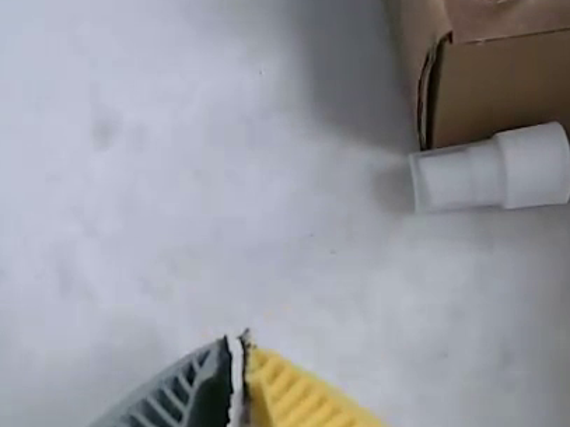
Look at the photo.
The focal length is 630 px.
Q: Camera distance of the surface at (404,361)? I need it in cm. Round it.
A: 16 centimetres
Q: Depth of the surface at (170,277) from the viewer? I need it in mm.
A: 185 millimetres
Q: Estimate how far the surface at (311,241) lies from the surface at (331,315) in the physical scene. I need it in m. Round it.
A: 0.02 metres
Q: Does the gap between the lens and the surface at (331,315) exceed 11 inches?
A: no
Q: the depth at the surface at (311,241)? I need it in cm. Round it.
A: 18 centimetres
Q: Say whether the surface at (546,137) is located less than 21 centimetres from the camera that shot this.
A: yes
